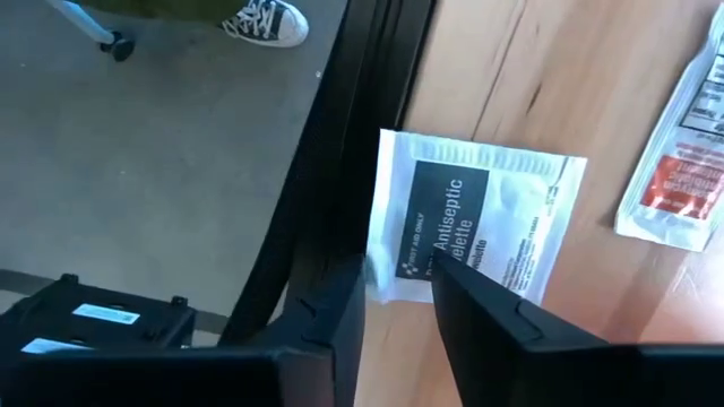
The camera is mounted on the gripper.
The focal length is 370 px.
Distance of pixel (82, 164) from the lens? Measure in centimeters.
81.8 cm.
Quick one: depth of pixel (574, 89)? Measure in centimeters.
9.1 cm.
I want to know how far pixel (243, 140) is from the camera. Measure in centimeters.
80.7 cm.
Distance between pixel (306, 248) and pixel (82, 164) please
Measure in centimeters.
95.5 cm.
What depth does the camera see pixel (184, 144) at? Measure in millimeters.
807 mm.
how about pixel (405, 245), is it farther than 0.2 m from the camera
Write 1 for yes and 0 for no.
0
